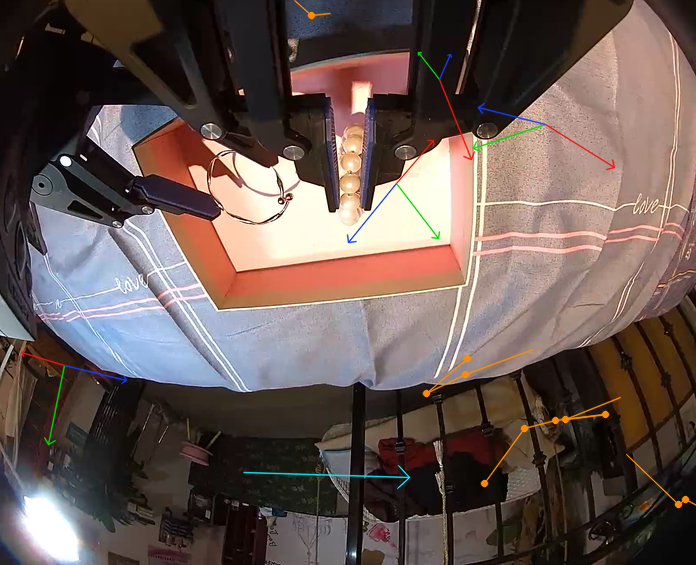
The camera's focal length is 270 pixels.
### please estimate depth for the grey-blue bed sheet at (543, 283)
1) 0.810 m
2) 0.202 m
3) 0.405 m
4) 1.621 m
2) 0.202 m

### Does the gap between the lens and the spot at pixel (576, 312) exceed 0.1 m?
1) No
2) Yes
2) Yes

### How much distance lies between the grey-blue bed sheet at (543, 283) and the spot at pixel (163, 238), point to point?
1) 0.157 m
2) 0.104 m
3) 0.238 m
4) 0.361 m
4) 0.361 m

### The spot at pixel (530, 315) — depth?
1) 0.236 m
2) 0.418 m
1) 0.236 m

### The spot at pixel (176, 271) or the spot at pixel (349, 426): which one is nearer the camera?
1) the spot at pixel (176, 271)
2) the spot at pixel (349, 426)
1) the spot at pixel (176, 271)

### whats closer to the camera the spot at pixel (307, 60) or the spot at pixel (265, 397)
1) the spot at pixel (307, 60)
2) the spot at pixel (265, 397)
1) the spot at pixel (307, 60)

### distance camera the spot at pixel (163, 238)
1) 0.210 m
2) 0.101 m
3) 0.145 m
1) 0.210 m

